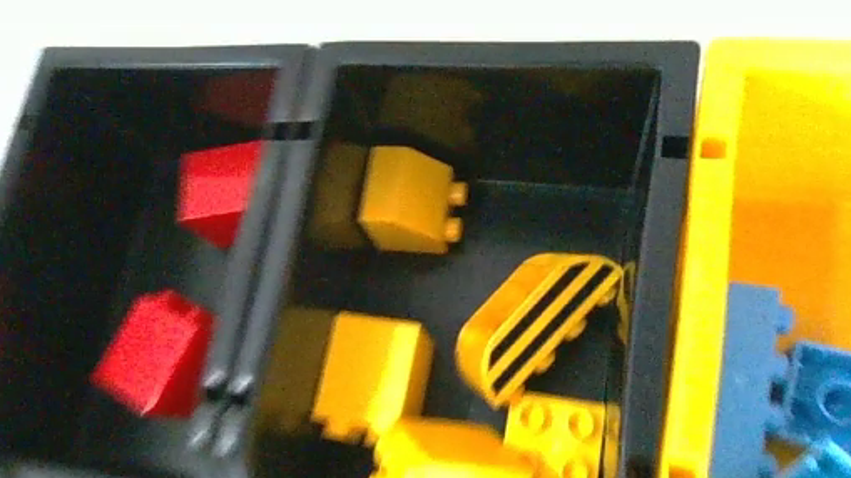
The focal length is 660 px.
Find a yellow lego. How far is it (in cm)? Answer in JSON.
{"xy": [377, 366], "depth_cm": 23.1}
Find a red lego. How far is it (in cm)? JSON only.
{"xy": [151, 368], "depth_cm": 25.5}
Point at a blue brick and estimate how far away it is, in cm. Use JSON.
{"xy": [841, 393], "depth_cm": 20.0}
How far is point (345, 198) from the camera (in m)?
0.236
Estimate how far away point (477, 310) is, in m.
0.259
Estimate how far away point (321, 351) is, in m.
0.233
